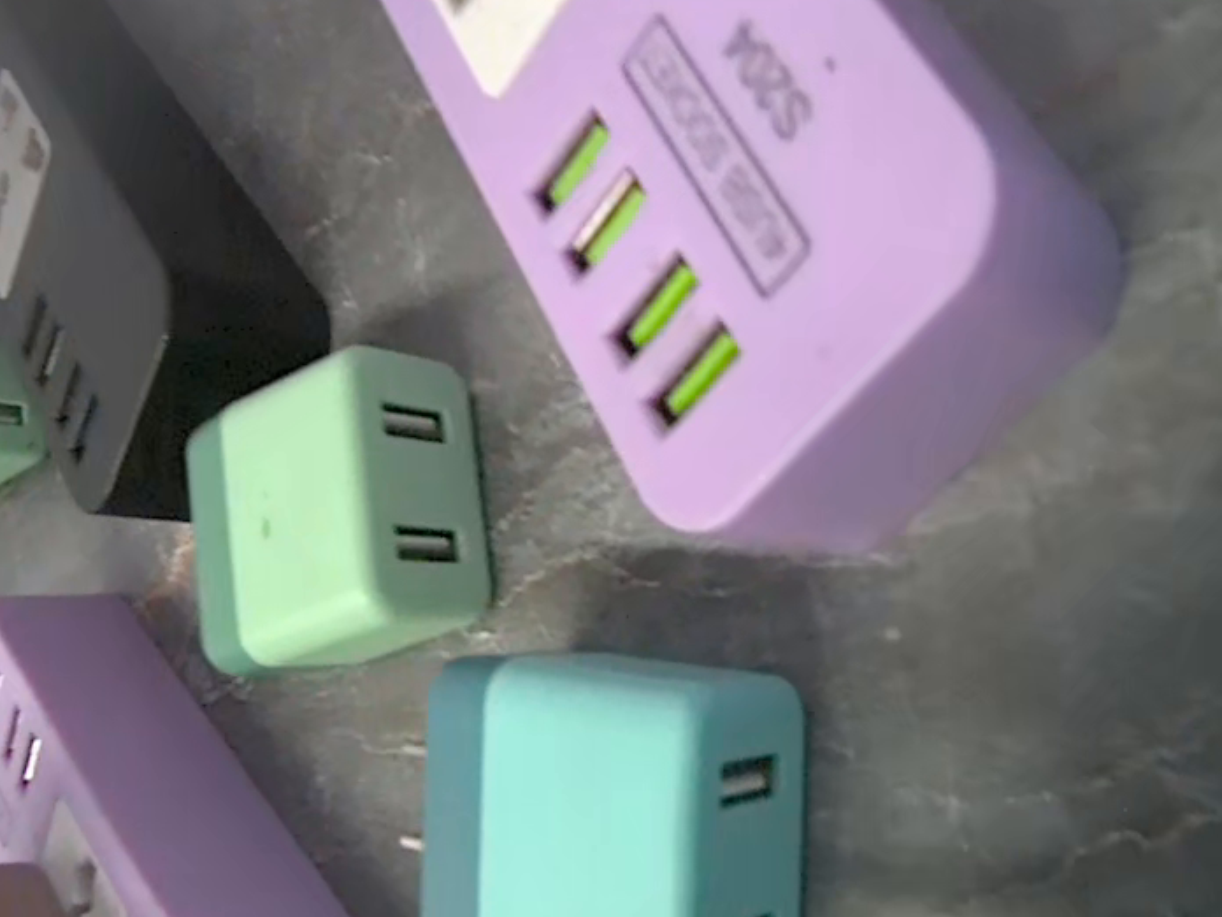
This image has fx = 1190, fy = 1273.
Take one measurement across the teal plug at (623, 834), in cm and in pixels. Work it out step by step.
True span ≈ 4.9 cm
Edges: (423, 831), (802, 838)
Apparent span = √((802 - 423)² + (838 - 831)²) = 379 px
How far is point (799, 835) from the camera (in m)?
0.149
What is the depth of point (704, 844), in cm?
13.3
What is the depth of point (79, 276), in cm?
22.0
